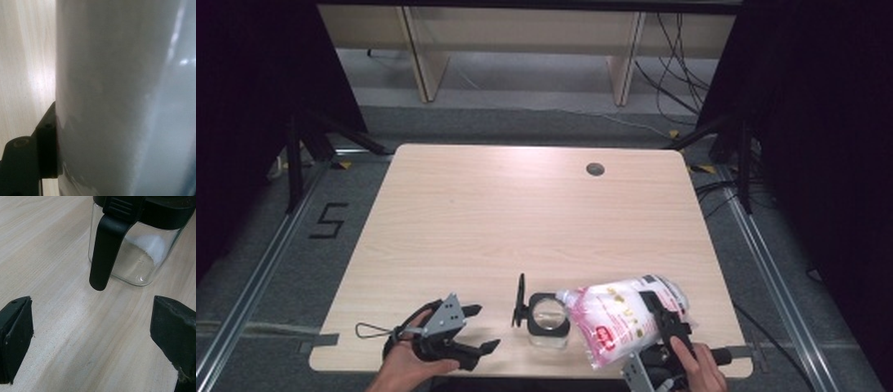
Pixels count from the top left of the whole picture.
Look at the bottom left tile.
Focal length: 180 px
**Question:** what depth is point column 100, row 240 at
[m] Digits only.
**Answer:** 0.12

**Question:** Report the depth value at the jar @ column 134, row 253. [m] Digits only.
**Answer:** 0.15

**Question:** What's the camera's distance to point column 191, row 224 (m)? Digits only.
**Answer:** 0.26

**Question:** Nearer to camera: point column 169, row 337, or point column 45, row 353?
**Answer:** point column 169, row 337

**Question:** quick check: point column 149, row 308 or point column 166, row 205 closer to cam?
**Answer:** point column 166, row 205

